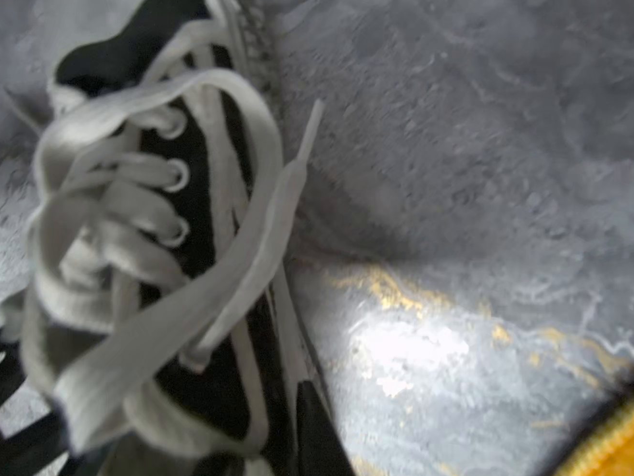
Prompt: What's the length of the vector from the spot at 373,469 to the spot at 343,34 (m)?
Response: 0.173 meters

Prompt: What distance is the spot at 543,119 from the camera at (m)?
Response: 0.113 meters

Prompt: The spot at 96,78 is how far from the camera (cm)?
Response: 9.6 centimeters

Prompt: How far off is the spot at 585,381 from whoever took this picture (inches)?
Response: 5.1 inches

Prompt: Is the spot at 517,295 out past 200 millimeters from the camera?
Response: no

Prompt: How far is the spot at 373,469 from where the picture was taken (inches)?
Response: 6.2 inches

